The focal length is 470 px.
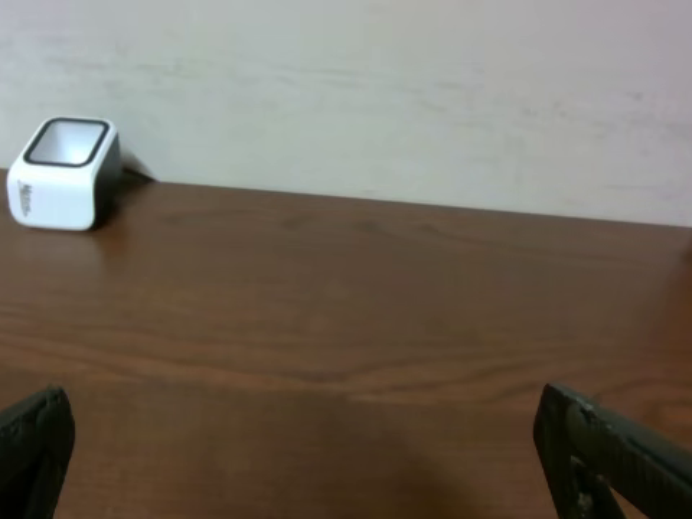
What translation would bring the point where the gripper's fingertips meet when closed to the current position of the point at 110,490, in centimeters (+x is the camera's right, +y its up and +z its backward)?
(-11.7, -9.1, -14.5)

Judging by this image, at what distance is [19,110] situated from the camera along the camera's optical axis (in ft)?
1.756

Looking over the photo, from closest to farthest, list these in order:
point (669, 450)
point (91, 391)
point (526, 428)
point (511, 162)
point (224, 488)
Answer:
point (669, 450) < point (224, 488) < point (91, 391) < point (526, 428) < point (511, 162)

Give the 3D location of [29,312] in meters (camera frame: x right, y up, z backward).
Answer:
(-0.253, -0.042, -0.347)

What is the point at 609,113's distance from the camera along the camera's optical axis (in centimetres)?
57.8

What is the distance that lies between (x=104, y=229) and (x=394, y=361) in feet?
1.075

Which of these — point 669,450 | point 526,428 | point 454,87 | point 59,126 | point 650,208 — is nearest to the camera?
point 669,450

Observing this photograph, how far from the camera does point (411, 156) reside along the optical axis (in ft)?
1.940

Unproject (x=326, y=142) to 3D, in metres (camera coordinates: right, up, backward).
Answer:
(-0.025, 0.145, -0.577)

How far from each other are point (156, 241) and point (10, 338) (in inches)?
6.69

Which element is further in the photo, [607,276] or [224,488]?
[607,276]

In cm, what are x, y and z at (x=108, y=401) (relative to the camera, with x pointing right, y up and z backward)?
(-15.4, -9.2, -28.8)

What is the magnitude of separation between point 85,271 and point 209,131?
24.2cm

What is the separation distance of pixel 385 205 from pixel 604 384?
0.322 metres

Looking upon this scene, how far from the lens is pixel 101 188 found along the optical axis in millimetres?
464

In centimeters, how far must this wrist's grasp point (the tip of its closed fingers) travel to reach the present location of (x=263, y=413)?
22.1

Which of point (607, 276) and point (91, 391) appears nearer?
point (91, 391)

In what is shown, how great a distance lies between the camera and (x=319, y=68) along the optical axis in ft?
1.751

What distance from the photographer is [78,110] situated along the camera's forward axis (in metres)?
0.540

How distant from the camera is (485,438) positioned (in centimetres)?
31.0

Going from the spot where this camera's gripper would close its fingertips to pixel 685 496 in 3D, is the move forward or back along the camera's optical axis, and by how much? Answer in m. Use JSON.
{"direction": "back", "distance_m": 0.029}

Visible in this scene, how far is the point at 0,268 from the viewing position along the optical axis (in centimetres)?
38.8

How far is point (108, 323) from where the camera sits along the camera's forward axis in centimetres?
34.9

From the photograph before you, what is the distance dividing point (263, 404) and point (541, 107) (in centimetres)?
47.3

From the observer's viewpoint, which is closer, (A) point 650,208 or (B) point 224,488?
(B) point 224,488

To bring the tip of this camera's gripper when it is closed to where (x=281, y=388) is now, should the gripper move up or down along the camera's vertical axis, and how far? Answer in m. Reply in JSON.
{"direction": "down", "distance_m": 0.055}

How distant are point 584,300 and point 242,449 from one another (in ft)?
1.172
